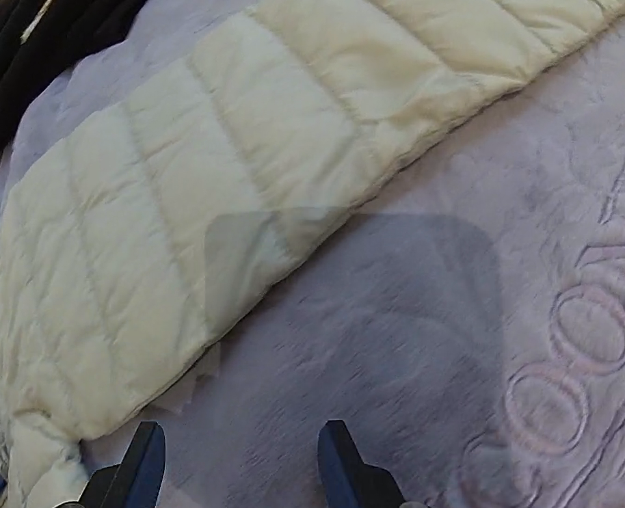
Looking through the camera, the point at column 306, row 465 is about 0.118m away.
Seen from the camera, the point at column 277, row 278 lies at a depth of 0.138m.
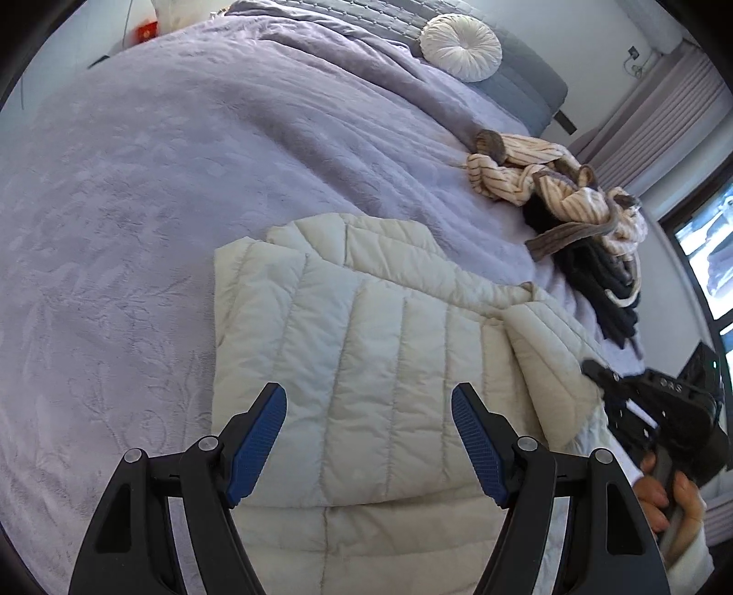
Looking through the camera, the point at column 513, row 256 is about 0.394m away.
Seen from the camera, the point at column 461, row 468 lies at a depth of 0.170m.
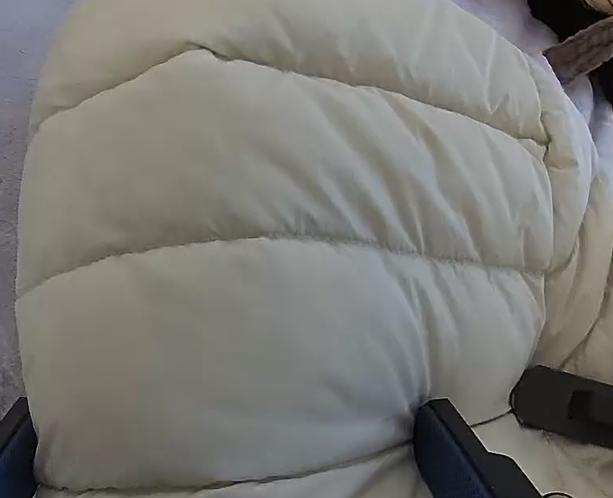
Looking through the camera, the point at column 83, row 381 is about 0.083m away.
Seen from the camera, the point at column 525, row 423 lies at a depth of 0.142m.
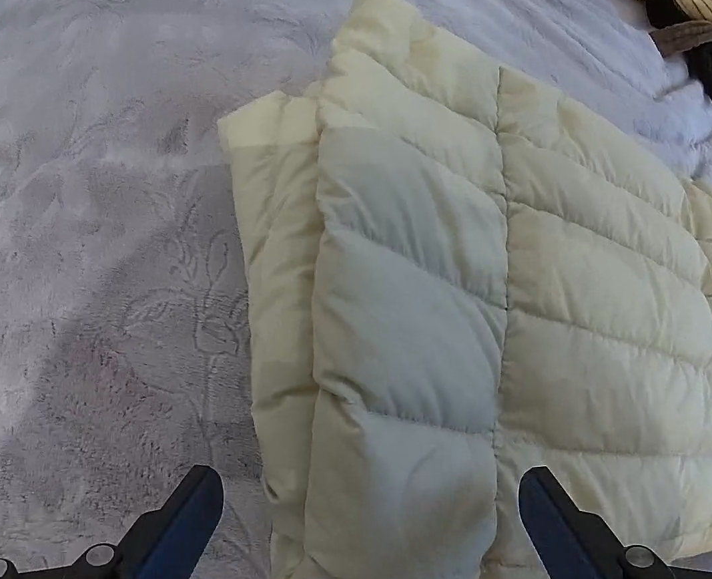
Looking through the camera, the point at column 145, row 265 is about 0.161m away.
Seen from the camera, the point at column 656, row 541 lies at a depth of 0.129m.
